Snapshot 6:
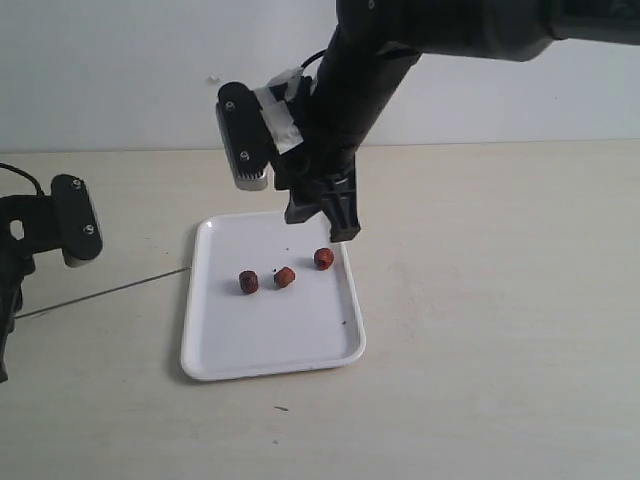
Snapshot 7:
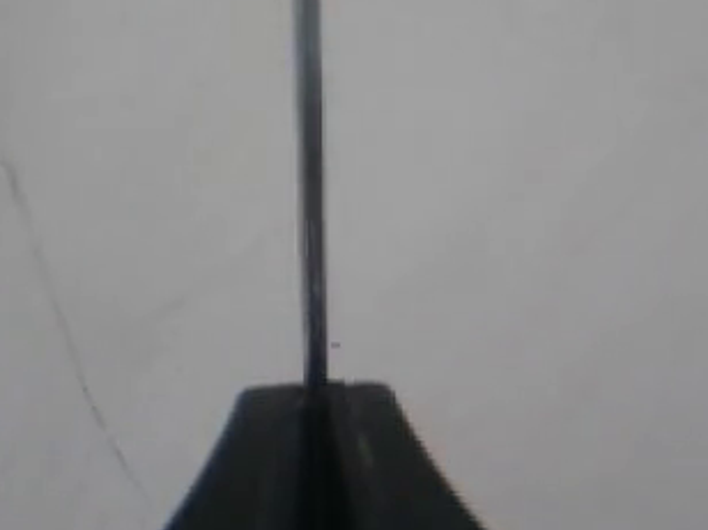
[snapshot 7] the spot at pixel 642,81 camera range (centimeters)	20.2
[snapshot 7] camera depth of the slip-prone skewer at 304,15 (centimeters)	21.2
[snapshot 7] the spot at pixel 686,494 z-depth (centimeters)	24.7
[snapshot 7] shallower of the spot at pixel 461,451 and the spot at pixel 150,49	spot at pixel 150,49
